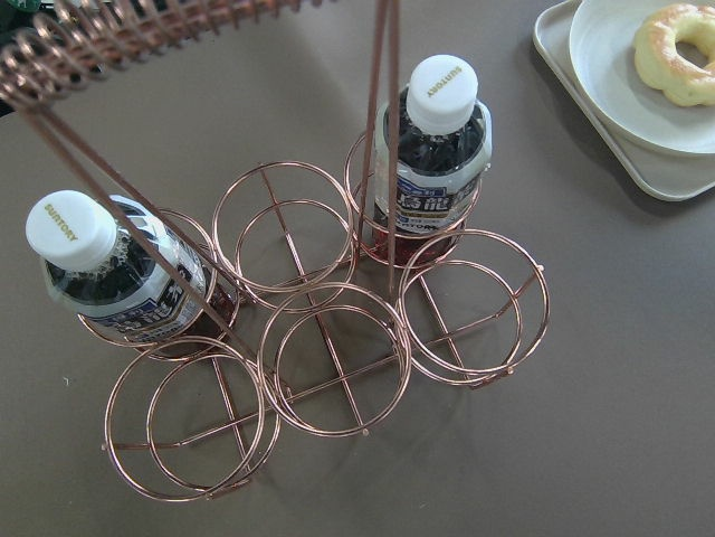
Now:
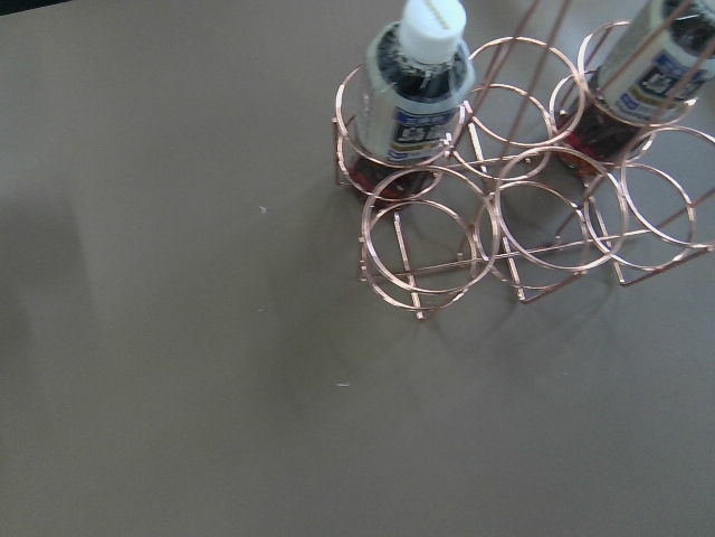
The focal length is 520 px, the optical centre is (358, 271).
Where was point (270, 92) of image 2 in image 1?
hidden
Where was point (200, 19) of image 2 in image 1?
out of view
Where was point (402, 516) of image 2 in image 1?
out of view
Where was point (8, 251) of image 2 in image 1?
out of view
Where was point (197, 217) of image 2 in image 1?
out of view
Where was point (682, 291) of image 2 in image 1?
[538, 380]
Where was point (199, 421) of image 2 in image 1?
out of view
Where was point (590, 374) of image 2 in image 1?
[450, 500]
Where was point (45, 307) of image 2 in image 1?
out of view
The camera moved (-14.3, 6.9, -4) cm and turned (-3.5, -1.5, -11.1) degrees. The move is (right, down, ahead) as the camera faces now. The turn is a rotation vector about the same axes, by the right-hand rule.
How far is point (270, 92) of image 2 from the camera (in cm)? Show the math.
In image 1: hidden, so can't triangulate
Depth ≈ 47.8 cm
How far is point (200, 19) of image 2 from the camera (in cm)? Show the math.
In image 1: out of view, so can't triangulate
Depth ≈ 49.6 cm
